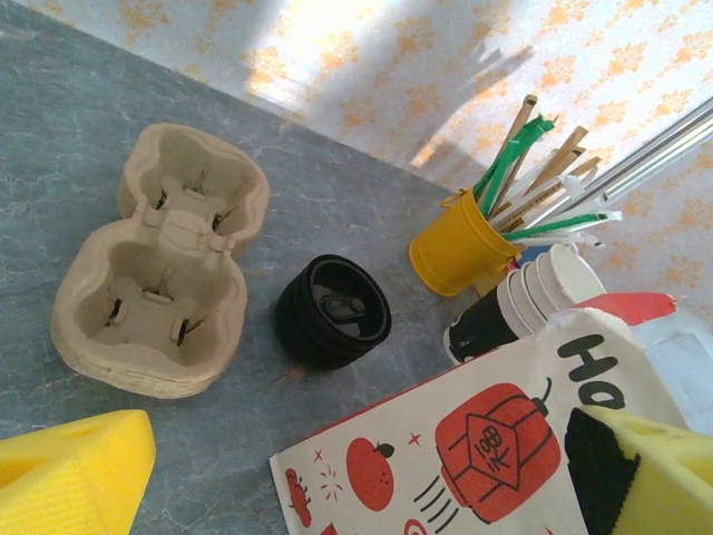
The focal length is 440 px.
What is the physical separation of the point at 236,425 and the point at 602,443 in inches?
11.37

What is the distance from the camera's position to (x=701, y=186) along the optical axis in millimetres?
687

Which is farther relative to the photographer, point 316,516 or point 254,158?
point 254,158

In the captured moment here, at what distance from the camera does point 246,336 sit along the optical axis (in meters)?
0.368

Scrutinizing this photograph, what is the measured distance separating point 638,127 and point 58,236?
81.7 centimetres

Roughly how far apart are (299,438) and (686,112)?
77.8 centimetres

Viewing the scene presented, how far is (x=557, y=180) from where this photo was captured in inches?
16.77

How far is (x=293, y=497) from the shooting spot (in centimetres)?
29.8

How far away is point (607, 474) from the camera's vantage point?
7.9 centimetres

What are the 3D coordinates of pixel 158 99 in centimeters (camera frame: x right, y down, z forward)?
(-20.2, -17.7, 45.6)

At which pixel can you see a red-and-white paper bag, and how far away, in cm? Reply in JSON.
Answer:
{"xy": [468, 446], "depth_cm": 19.2}

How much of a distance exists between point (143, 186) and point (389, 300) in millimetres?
280

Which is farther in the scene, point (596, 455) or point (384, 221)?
point (384, 221)

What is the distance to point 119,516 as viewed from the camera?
0.275ft

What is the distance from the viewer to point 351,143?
641 millimetres

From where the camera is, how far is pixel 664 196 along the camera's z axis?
2.390 ft

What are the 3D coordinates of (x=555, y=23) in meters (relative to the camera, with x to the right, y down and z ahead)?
(0.257, -0.307, 0.545)

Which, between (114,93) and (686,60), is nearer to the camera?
(114,93)
